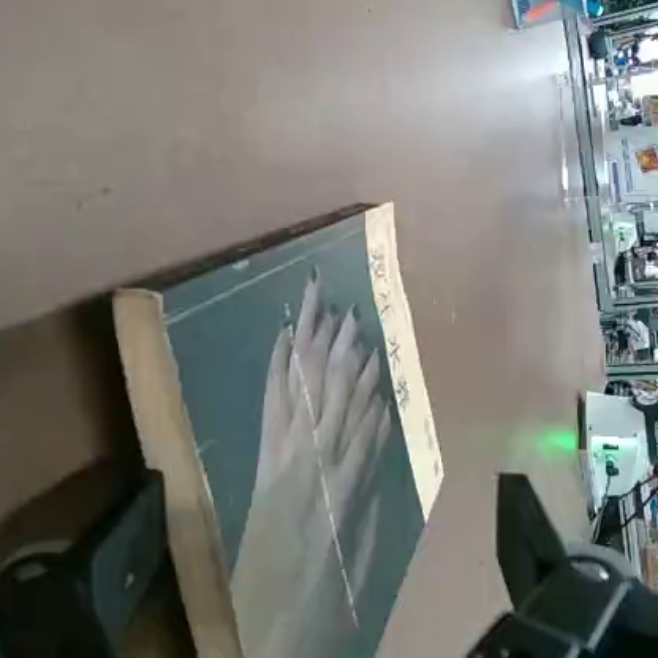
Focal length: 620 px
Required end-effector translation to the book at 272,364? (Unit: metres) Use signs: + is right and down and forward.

[-0.021, -0.023, 0.032]

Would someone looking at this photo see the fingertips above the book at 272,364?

no

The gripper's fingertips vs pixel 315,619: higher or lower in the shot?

higher

